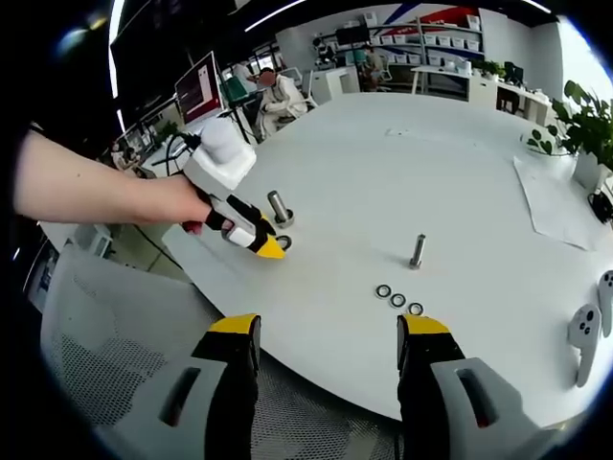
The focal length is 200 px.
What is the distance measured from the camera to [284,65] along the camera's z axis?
4.050 metres

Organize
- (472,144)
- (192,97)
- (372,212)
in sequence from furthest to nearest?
1. (192,97)
2. (472,144)
3. (372,212)

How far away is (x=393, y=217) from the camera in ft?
1.024

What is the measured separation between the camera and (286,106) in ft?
6.941

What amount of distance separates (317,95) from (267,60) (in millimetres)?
2209

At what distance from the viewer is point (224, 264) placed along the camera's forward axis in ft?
1.095

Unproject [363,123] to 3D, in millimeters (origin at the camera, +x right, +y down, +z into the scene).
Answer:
(144, -357, 614)

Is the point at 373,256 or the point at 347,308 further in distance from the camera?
the point at 373,256

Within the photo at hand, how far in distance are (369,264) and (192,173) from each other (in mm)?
248

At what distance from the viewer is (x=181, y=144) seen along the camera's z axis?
498mm

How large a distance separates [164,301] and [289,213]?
0.886ft

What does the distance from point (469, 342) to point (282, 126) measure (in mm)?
2767

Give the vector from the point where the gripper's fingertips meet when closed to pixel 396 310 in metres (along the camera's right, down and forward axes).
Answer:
(0.078, 0.042, 0.087)

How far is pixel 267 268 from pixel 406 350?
0.260 m

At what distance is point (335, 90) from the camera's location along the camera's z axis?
3215 millimetres

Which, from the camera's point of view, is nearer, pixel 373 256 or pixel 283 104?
pixel 373 256

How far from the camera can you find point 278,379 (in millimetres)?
189

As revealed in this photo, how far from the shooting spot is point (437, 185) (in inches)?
13.17

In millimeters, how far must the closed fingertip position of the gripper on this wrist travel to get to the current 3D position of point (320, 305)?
125

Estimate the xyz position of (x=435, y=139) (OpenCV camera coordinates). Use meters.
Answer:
(0.312, -0.242, 0.452)

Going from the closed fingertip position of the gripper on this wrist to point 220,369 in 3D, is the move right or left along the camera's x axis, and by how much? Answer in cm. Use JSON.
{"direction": "left", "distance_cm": 4.8}

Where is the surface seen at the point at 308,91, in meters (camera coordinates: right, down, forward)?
(-0.156, -1.749, 2.168)

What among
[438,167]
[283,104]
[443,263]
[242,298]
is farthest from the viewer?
[283,104]

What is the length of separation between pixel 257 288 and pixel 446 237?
293 millimetres

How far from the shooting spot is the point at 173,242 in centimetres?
42.9

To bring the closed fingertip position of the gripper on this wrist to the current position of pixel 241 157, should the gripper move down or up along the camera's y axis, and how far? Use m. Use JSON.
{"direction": "up", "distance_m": 0.132}

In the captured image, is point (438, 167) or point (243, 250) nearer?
point (243, 250)
